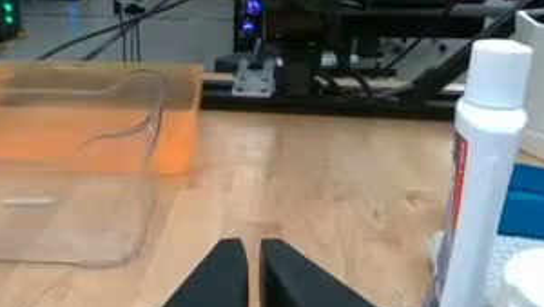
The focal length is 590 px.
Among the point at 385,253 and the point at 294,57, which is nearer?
the point at 385,253

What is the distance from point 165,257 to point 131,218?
6.3 centimetres

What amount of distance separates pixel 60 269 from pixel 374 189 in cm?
29.1

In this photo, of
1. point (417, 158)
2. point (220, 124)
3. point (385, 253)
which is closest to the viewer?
point (385, 253)

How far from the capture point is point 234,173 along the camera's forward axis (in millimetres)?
574

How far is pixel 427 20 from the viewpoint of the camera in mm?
1137

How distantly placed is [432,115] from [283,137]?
0.199 meters

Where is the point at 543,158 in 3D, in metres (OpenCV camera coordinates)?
(0.277, 0.006, 0.649)

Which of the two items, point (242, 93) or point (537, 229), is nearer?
point (537, 229)

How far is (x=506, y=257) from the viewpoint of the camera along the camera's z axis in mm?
456

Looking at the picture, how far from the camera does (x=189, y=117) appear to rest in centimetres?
56.2

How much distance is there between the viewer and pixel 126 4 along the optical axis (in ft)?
3.892

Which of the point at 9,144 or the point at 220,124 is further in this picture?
the point at 220,124

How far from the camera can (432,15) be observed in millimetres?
1136

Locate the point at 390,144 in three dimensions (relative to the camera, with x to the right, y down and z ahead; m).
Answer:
(0.127, -0.010, 0.667)

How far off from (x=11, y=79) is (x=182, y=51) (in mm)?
3137

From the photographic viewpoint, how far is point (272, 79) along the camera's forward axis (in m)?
0.800

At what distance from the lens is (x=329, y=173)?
586 mm

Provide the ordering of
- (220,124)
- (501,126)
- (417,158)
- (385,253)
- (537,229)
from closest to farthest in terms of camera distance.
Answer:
1. (501,126)
2. (385,253)
3. (537,229)
4. (417,158)
5. (220,124)

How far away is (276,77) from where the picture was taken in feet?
2.532

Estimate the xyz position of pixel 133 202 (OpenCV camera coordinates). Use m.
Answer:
(-0.122, 0.043, 0.505)

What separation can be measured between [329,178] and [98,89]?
1.024ft

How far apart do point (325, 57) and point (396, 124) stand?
0.520 ft
